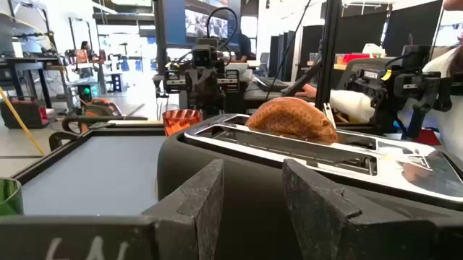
How far should the hand move laterally to line up with the round browned bread near <294, 118>? (Unit: cm) No need to be exact.
Answer:
5 cm right
Camera-to-round browned bread near <294, 118> range? (Unit: cm) No need to be exact.
Answer:
~22 cm
